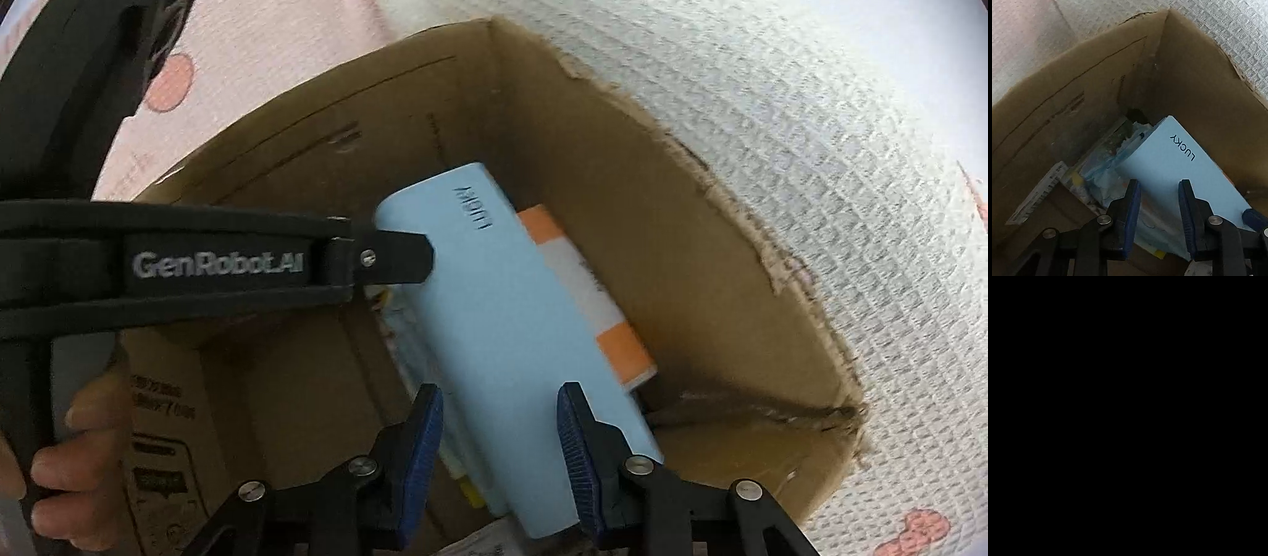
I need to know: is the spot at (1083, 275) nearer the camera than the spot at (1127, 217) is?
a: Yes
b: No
a
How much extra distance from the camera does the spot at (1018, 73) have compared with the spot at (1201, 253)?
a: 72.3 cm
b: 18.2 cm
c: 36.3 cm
b
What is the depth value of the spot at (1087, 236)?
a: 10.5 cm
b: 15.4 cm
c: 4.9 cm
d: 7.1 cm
d
